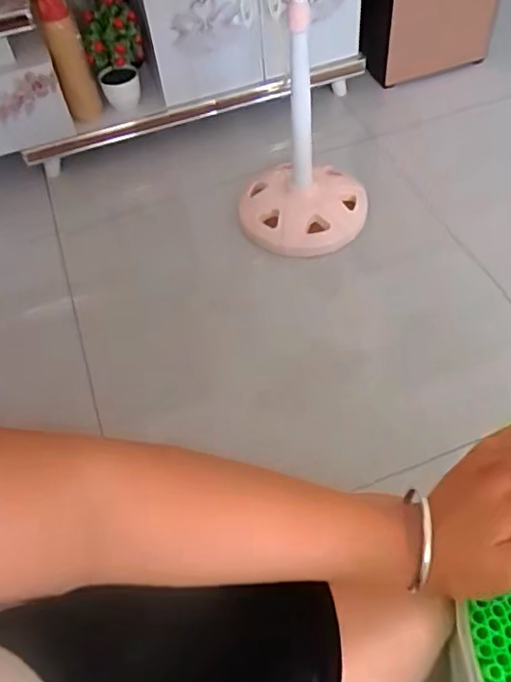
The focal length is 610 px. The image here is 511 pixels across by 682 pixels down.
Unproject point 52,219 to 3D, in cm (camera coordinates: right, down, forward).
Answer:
(-51.9, -31.3, 152.4)

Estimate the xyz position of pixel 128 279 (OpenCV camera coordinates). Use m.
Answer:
(-0.349, -0.171, 1.647)

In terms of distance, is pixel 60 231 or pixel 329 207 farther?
pixel 60 231

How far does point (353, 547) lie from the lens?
39.7cm

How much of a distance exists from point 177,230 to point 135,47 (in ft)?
1.540

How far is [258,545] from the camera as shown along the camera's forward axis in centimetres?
38.3

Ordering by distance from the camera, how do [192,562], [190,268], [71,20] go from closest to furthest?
1. [192,562]
2. [71,20]
3. [190,268]

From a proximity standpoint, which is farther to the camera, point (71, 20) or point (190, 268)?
point (190, 268)

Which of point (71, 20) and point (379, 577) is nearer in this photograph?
point (379, 577)

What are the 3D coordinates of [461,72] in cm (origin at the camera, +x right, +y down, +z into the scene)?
(55.2, -72.0, 156.9)

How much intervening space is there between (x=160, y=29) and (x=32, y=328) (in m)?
0.856

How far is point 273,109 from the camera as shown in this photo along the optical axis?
4.885 ft

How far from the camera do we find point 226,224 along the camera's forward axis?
5.190 feet

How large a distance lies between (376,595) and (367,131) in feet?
4.088

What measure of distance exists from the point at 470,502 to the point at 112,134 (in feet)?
4.143

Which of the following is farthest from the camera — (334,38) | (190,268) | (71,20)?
(190,268)

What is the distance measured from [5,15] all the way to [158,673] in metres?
1.155

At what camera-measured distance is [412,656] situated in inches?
16.89

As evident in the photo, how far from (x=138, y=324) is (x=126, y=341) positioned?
6.4 centimetres

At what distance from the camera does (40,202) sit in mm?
1492

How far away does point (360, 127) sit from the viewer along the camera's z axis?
4.730 ft

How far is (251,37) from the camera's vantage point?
4.337ft

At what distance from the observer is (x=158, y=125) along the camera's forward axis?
1409 mm
